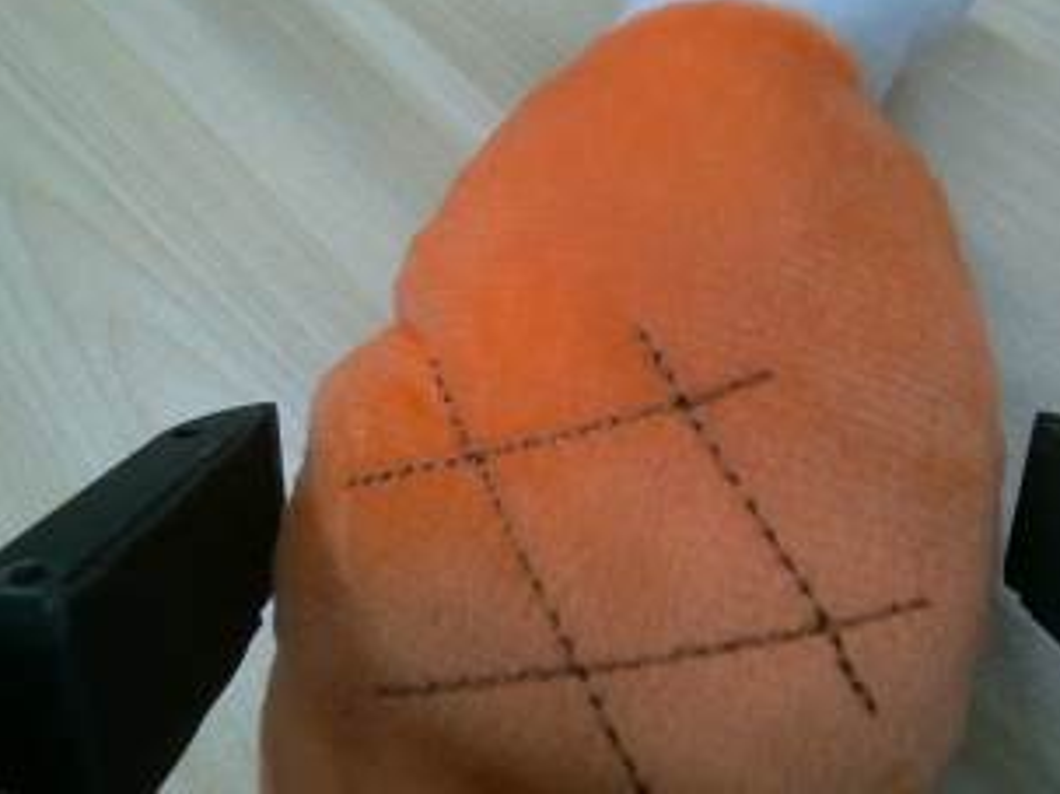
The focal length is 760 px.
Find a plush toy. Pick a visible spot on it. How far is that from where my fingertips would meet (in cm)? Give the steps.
Where the fingertips would meet: at (628, 432), depth ≈ 11.2 cm
Plush toy: at (634, 557), depth ≈ 6.7 cm
Ahead = object depth − fingertip depth = 6.7 − 11.2 = -4.5 cm
Right of the fingertips ≈ -0.3 cm
Down from the fingertips ≈ 0.8 cm
Straight-line distance = √(ahead² + right² + down²) = √((-4.5)² + (-0.3)² + 0.8²) = 4.6 cm
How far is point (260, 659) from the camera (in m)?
0.118
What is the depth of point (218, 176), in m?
0.144
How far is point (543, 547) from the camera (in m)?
0.068
